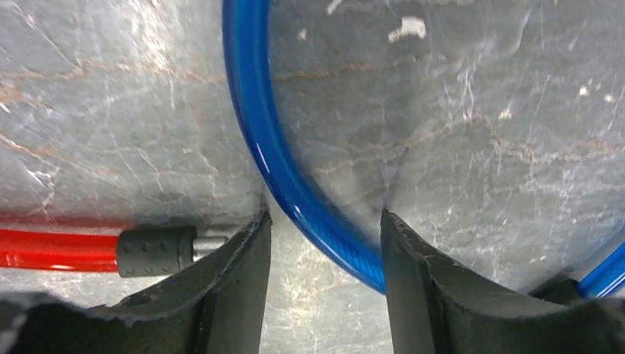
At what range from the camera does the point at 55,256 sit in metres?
0.139

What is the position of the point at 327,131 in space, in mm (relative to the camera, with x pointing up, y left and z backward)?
(15, -5, -130)

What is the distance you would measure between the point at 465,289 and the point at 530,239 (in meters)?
0.108

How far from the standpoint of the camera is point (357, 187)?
144 mm

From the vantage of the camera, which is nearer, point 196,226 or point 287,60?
point 287,60

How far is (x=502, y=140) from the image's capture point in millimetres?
135

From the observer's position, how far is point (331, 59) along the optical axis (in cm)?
11.6

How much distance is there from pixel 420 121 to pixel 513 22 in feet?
0.129

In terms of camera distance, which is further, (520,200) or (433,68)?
(520,200)

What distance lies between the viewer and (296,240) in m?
0.158

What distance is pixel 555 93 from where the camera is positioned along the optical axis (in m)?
0.125

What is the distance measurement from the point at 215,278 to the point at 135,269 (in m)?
0.067

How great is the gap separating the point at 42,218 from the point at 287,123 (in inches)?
3.81

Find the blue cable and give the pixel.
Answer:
(253, 109)

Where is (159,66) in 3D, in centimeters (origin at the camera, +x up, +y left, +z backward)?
(3.2, 4.4, -11.5)

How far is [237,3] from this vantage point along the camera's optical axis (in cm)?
10.1

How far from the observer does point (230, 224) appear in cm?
15.2

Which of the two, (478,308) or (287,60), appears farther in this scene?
(287,60)
